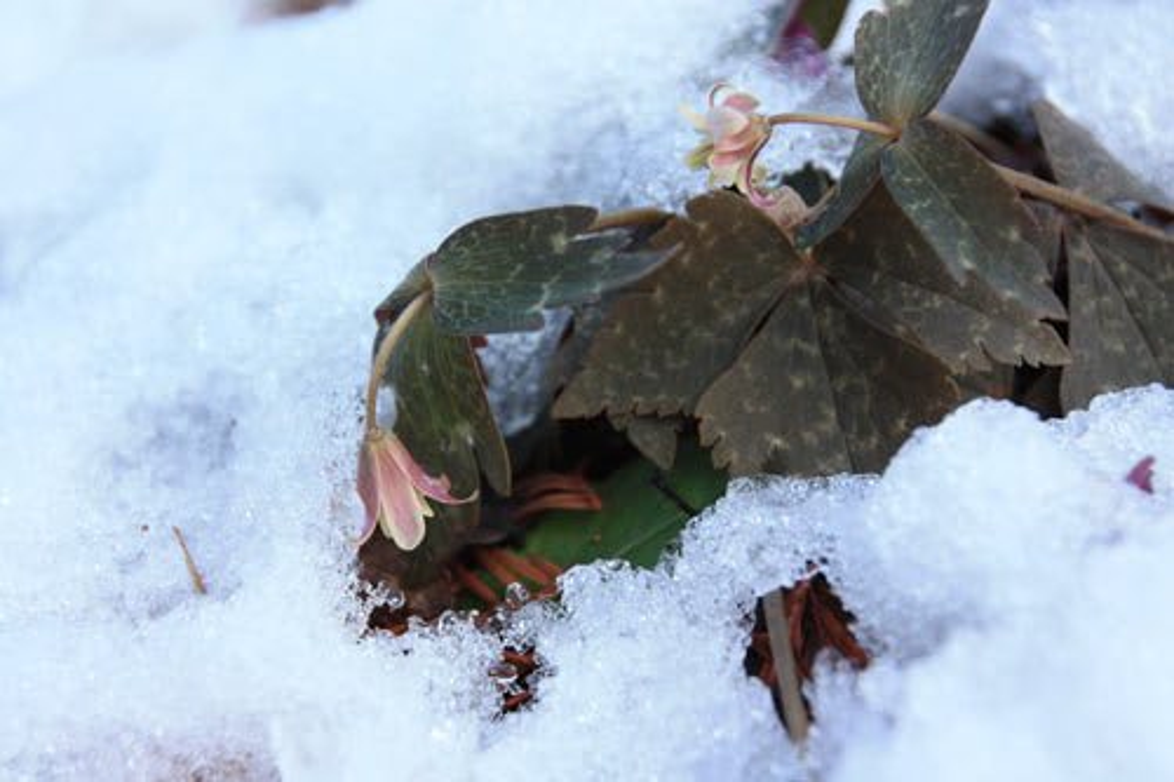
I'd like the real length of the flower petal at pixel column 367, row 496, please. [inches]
0.7 inches

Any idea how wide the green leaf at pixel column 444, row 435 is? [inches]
0.7 inches

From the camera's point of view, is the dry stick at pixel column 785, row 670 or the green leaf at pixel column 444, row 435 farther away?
The green leaf

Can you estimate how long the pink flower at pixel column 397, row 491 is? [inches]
0.8 inches

